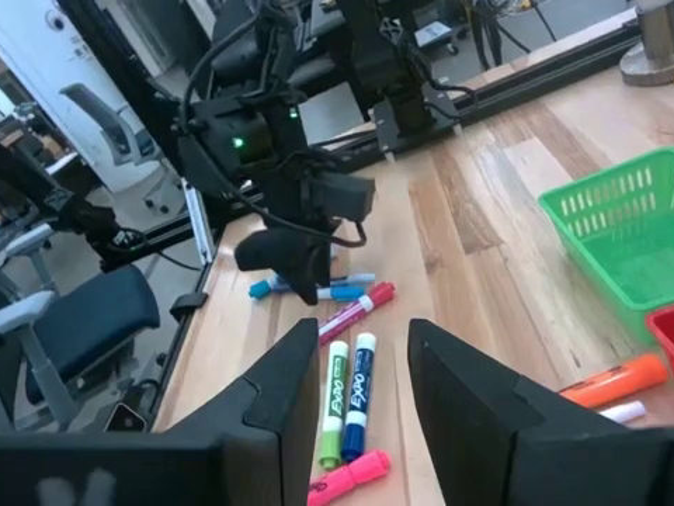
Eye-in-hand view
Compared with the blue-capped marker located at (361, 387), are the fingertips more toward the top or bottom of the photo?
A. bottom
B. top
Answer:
B
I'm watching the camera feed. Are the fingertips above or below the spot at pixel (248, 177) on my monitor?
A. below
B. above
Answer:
A
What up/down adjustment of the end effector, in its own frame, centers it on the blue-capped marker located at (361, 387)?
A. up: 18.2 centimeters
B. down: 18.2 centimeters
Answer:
B
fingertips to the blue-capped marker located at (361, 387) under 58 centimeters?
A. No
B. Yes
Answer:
B
